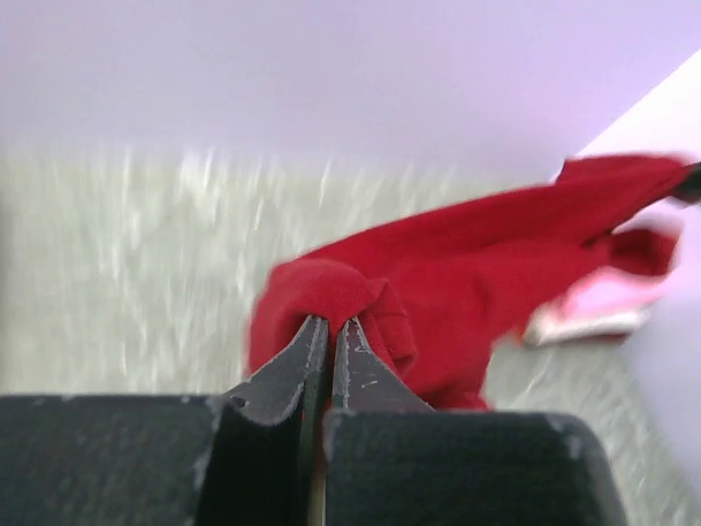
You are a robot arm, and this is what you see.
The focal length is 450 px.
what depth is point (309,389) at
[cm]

Estimated at 8.3 centimetres.

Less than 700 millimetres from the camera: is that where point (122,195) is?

Yes.

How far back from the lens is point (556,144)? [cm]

Estimated at 83.6 centimetres.

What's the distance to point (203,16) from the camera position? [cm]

Depth: 46.0 centimetres.

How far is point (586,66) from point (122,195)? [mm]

roughly 684 millimetres

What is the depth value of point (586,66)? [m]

The depth is 0.668 metres.

